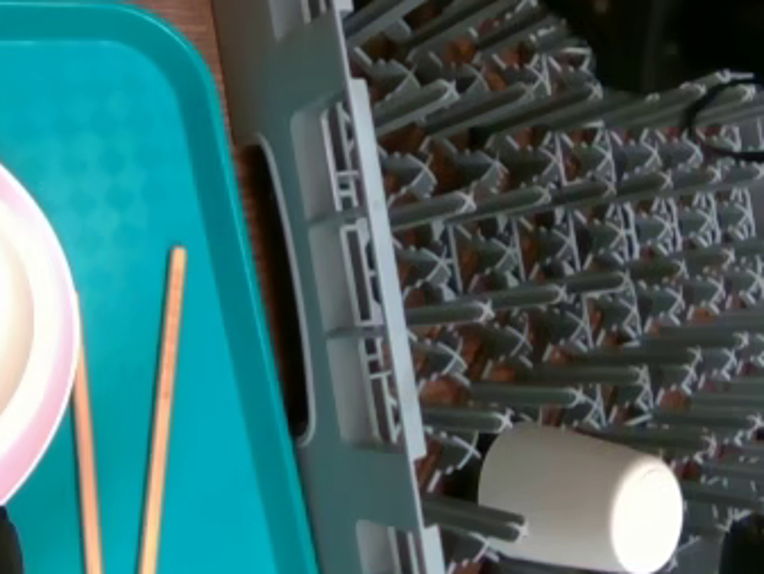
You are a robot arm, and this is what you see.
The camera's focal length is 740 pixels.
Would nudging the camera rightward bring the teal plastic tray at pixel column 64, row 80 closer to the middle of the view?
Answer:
no
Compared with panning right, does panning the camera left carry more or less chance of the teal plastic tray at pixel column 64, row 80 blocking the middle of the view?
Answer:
more
